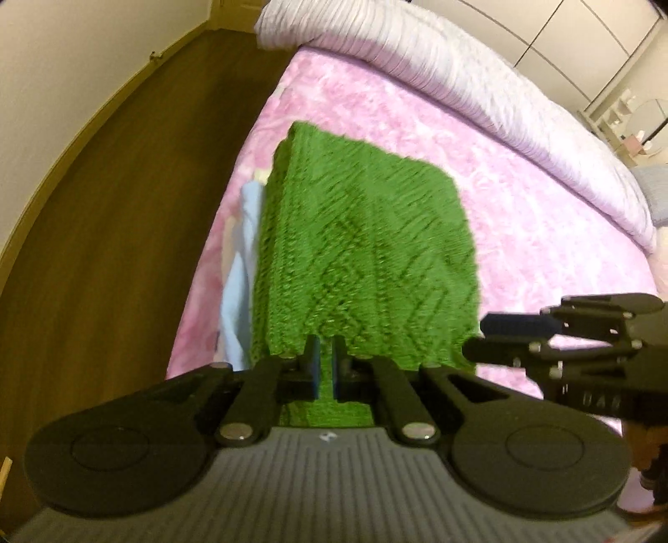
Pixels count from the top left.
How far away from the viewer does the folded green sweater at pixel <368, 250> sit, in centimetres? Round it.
Around 22 centimetres.
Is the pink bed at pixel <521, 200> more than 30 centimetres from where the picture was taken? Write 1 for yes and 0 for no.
1
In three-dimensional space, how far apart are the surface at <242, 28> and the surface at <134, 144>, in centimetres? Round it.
That's roughly 126 centimetres.
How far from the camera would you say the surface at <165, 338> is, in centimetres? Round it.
The surface at <165, 338> sits about 80 centimetres away.
